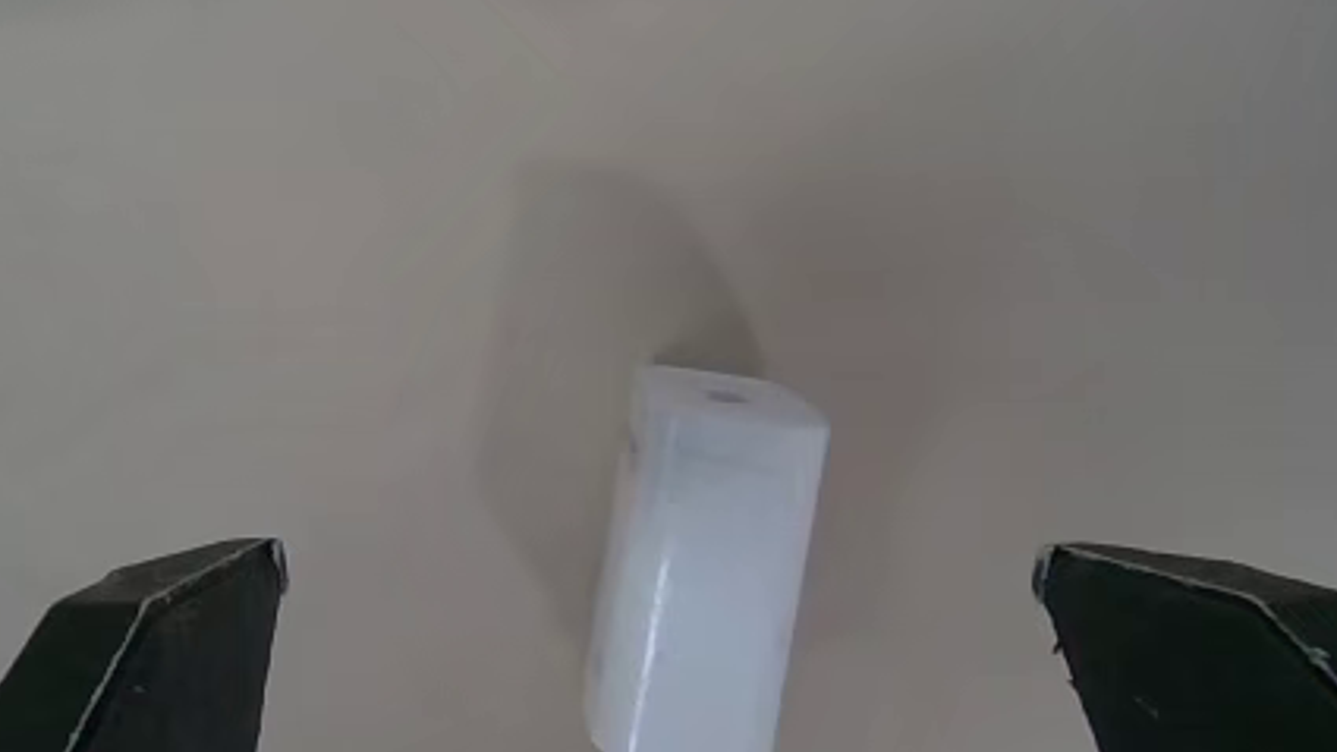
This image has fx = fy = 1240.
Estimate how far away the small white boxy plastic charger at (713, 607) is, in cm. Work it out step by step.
Physical size ≈ 2.6 cm
Endpoints: (602, 588), (794, 621)
Size in the image = √((794 − 602)² + (621 − 588)²) = 195 px
Depth = focal length × physical size ÷ size in the image = 1240 × 2.6 ÷ 195 = 16.5 cm
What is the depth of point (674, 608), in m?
0.162
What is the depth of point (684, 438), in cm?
15.9
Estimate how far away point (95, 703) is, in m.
0.068
